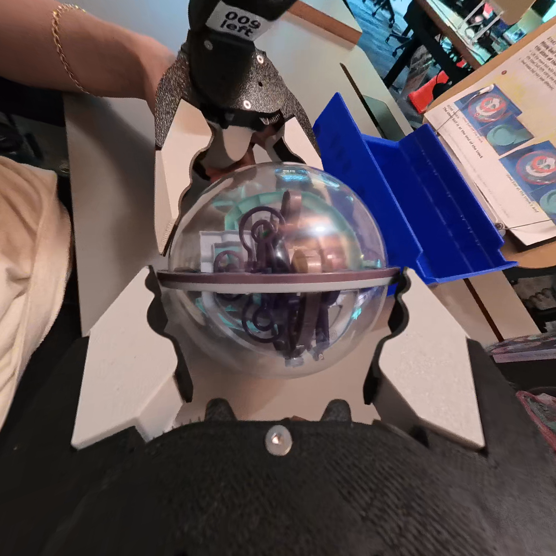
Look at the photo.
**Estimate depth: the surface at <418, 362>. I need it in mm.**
About 71 millimeters

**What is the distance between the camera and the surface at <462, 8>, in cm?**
About 304.3 centimeters

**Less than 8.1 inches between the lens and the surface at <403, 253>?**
Nope

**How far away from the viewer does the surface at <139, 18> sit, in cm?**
About 35.9 centimeters

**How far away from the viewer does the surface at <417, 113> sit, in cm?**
About 296.2 centimeters

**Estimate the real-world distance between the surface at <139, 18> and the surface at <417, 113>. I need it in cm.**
About 368.0 centimeters

